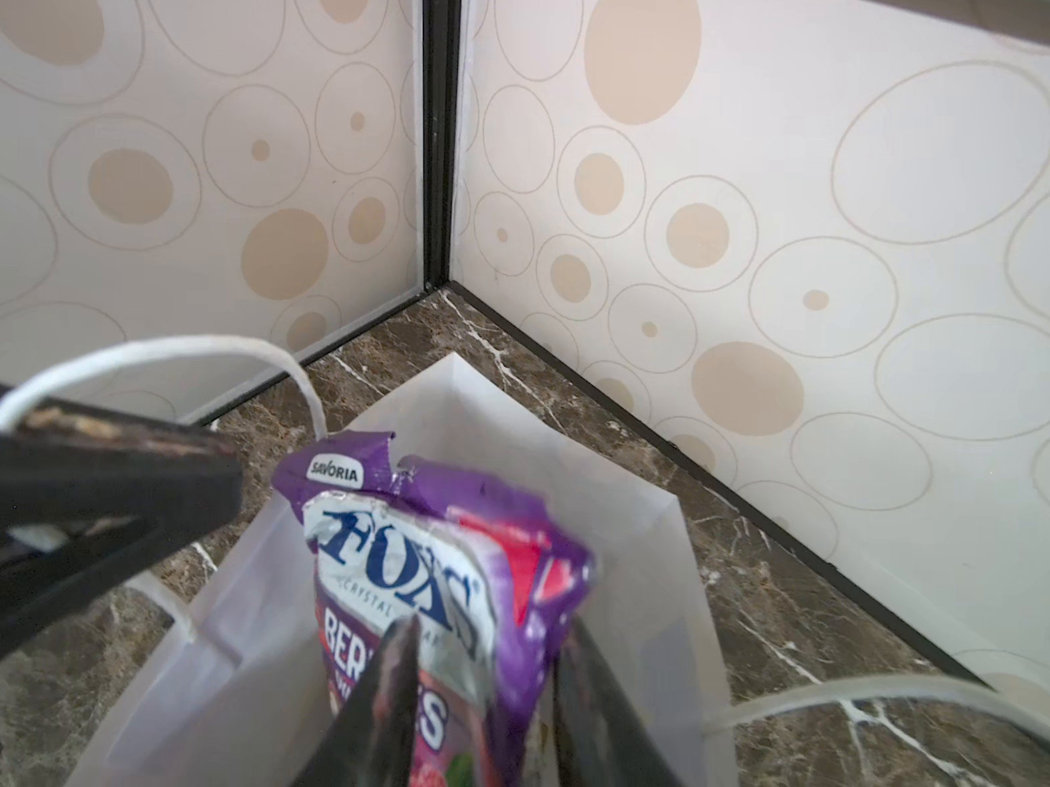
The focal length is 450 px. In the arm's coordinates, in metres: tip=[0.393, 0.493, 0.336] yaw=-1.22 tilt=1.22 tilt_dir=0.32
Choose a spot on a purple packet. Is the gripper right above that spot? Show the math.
Purple packet: at (434, 541)
Where the gripper would land: (486, 639)
Error right in the picture ≈ -0.012 m
Error up in the picture ≈ 0.012 m
Picture right, in the arm's axes = (cos(yaw), sin(yaw)) = (cos(-1.22), sin(-1.22)) = (0.344, -0.939)
Picture up, in the arm's axes = (-sin(yaw), cos(yaw)) = (0.939, 0.344)
Move = error right × picture right + error up × picture up = -0.012 × (0.344, -0.939) + 0.012 × (0.939, 0.344) = (0.007, 0.015) m
Target = tip + move = (0.393, 0.493) + (0.007, 0.015) = (0.400, 0.508) m
Distance to move = √(0.007² + 0.015²) = 0.017 m
Lined up (within 0.02 m)? 0.017 < 0.02, so yes
